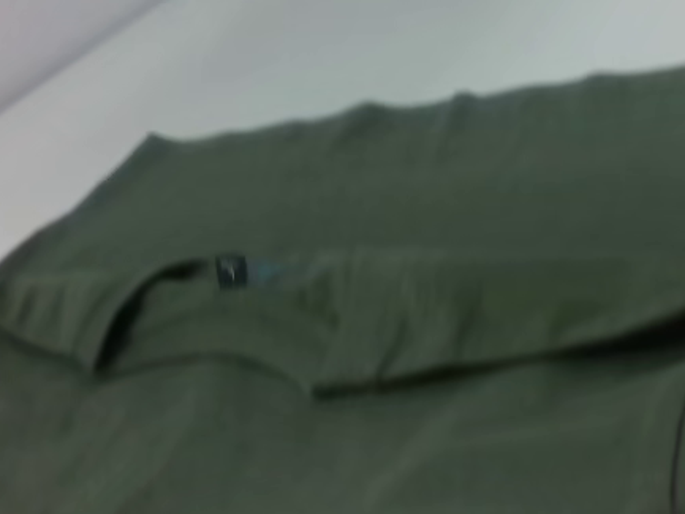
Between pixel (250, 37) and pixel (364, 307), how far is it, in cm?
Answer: 58.2cm.
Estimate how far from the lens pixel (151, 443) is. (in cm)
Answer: 40.4cm.
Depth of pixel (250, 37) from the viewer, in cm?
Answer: 94.9cm.
